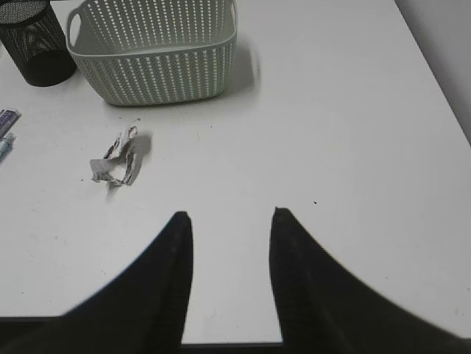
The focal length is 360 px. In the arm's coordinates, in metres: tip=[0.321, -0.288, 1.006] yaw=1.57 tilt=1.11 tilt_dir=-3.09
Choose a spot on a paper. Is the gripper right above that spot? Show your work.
Paper: pixel (118, 162)
Going straight down, the gripper lands: below the image
Offset right in the image ~ -0.147 m
Offset up in the image ~ 0.209 m
Image right, in the arm's axes = (cos(yaw), sin(yaw)) = (cos(1.57), sin(1.57)) = (0.001, 1.000)
Image up, in the arm's axes = (-sin(yaw), cos(yaw)) = (-1.000, 0.001)
Move = offset right * image right + offset up * image up = -0.147 * (0.001, 1.000) + 0.209 * (-1.000, 0.001) = (-0.209, -0.147) m
Target = tip + move = (0.321, -0.288) + (-0.209, -0.147) = (0.112, -0.435) m
Length of the move = sqrt((-0.209)**2 + (-0.147)**2) = 0.256 m
Lined up (within 0.02 m)? 0.256 >= 0.02, so no
